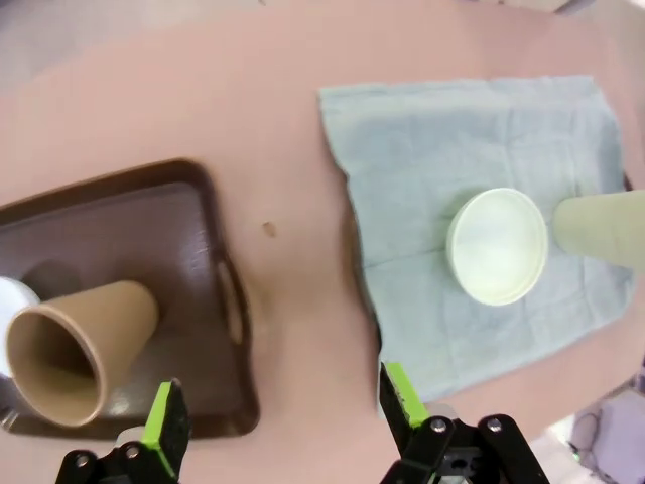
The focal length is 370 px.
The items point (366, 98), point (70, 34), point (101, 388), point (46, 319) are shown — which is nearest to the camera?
point (101, 388)

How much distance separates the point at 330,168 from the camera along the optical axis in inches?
13.96

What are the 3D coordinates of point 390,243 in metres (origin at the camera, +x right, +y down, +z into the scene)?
(0.074, -0.006, 0.350)

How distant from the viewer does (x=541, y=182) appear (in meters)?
0.368

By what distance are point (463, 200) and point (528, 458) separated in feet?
1.058

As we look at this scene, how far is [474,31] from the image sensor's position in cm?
35.3

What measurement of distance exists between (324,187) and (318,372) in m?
0.194

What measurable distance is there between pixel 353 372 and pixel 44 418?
40.5 cm

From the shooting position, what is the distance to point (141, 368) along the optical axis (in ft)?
1.161

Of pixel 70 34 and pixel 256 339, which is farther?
pixel 70 34

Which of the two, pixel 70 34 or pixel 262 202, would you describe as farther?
pixel 70 34

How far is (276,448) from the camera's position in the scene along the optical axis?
382 millimetres

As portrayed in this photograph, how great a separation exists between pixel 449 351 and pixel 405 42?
13.41 inches

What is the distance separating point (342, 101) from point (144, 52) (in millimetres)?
219

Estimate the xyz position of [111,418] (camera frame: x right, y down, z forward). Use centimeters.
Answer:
(-24.1, 20.1, 35.7)

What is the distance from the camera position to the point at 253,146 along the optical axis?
1.132ft

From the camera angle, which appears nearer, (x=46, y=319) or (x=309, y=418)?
(x=46, y=319)

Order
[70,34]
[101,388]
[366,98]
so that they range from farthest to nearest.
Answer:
1. [70,34]
2. [366,98]
3. [101,388]

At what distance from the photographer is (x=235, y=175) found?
346 mm

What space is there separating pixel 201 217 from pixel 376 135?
7.31 inches

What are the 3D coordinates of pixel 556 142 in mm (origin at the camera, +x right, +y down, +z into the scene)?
(293, -129, 361)

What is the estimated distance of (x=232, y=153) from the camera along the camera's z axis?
344 millimetres

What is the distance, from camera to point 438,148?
350 mm
